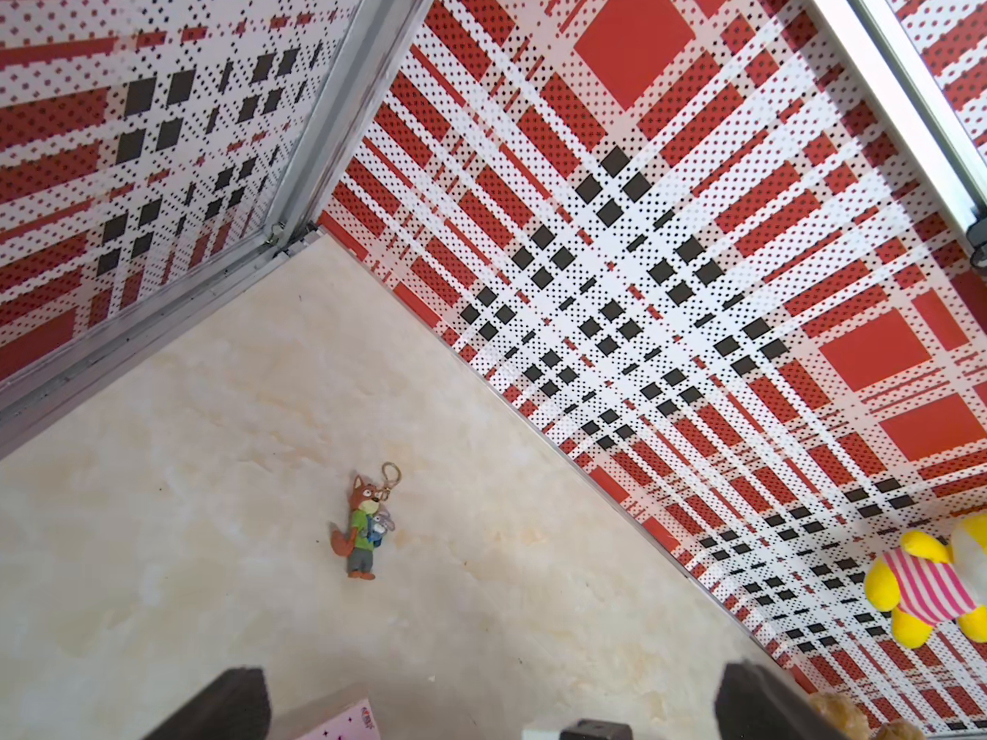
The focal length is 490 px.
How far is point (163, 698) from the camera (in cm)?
29.8
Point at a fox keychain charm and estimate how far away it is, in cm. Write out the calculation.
Position in the image: (368, 522)
Endpoints: (346, 571), (391, 462)
Apparent size = sqrt((391 - 346)**2 + (571 - 462)**2) = 118 px
Physical size ~ 10.9 cm
Distance = focal length * physical size / apparent size = 490 * 10.9 / 118 = 45.3 cm
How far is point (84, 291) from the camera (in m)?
0.37
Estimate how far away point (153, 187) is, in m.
0.35
